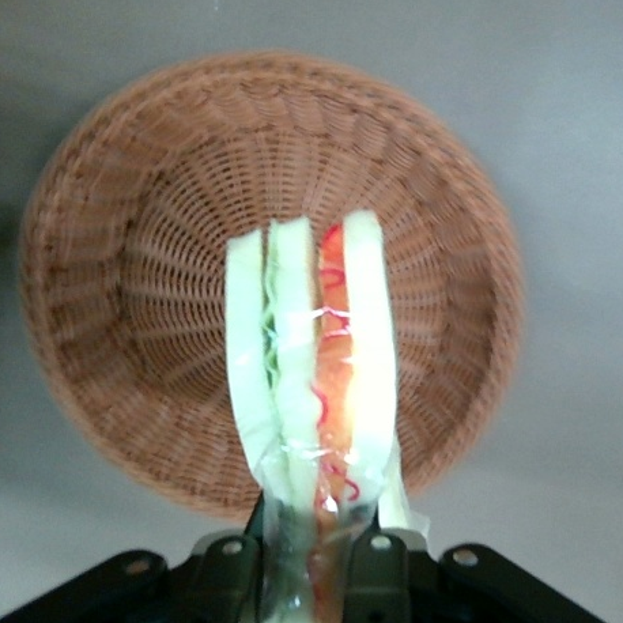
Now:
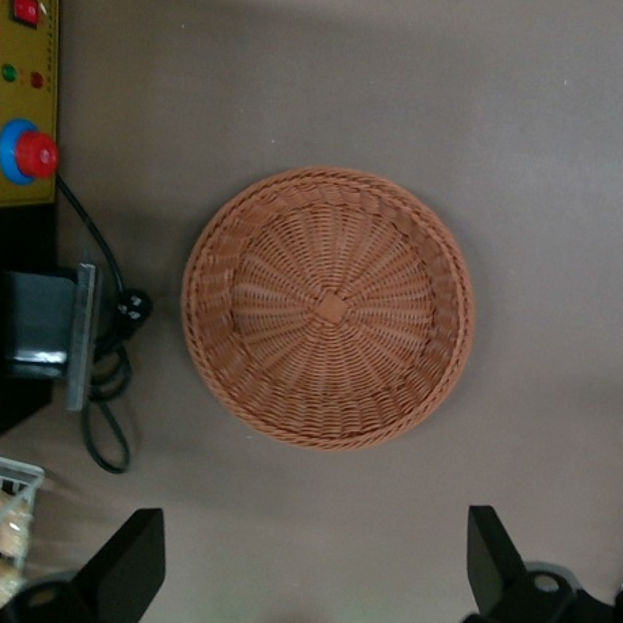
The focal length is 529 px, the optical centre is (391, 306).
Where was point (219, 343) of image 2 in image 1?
[88, 338]
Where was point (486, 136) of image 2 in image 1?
[576, 57]
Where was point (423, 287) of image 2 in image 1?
[435, 290]
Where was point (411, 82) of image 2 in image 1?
out of view
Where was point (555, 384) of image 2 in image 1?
[602, 453]
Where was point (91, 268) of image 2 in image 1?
out of view
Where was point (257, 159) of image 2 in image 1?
[185, 34]
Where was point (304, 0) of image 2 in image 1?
out of view
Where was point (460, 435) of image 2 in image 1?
[452, 509]
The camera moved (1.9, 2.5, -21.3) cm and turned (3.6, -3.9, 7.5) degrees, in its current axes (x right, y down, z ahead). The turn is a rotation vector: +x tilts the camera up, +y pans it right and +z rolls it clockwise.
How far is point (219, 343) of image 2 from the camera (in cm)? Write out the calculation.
Match in image 1: (88, 338)
Lens distortion: small
With the camera's turn undone = (88, 338) rotated by (-3.6, 3.9, -7.5) degrees = (140, 406)
Parallax in x = 140 − 219 = -79 px
Pixels from centre = 140 − 391 = -251 px
Depth = (focal length × move right − pixels from centre × move ahead) ÷ parallax = (529 × 1.9 − (-251) × (-21.3)) ÷ (-79) = (1005.1 − 5346.3) ÷ (-79) = -4341.2 ÷ (-79) = 55.0 cm
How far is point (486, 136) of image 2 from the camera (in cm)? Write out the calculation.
Match in image 1: (576, 57)
Lens distortion: small
With the camera's turn undone = (576, 57) rotated by (-3.6, 3.9, -7.5) degrees = (579, 67)
Parallax in x = 579 − 486 = 93 px
Pixels from centre = 579 − 391 = 188 px
Depth = (focal length × move right − pixels from centre × move ahead) ÷ parallax = (529 × 1.9 − 188 × (-21.3)) ÷ 93 = (1005.1 − (-4004.4)) ÷ 93 = 5009.5 ÷ 93 = 53.9 cm
